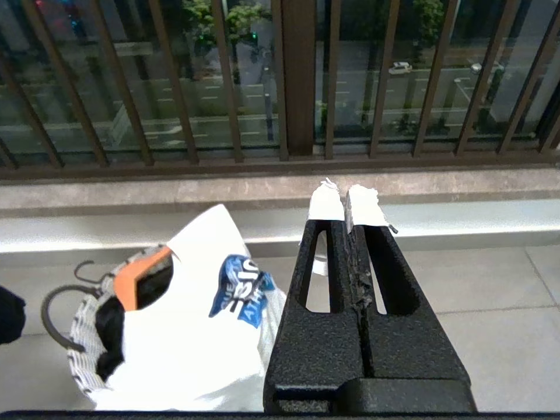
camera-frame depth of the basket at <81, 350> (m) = 0.74
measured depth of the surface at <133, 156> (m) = 1.10
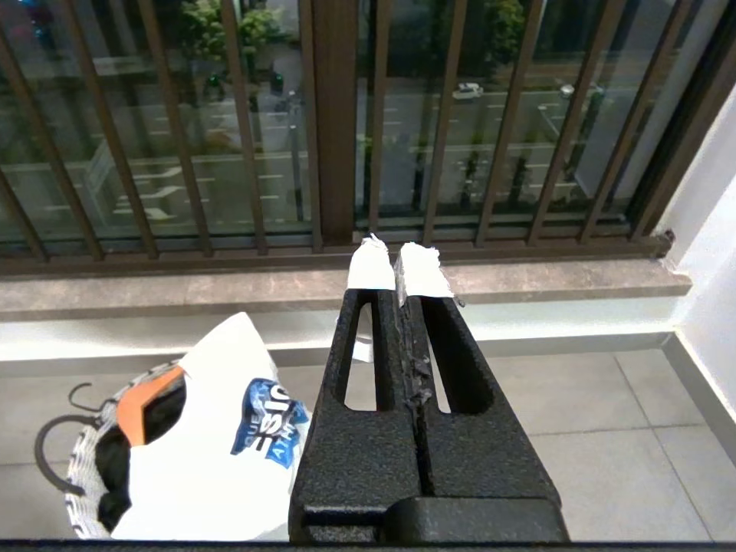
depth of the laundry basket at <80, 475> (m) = 0.79
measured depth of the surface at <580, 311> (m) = 1.22
